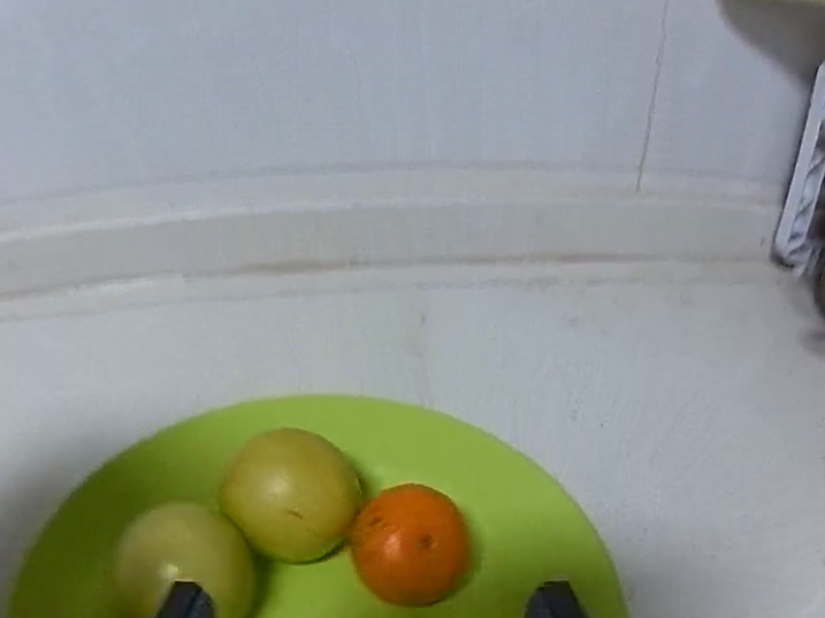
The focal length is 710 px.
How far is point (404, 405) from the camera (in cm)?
31.0
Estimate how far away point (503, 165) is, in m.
0.43
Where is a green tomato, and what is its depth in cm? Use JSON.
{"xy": [176, 540], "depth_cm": 21.9}
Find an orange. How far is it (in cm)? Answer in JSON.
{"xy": [406, 540], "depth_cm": 23.6}
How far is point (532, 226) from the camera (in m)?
0.45
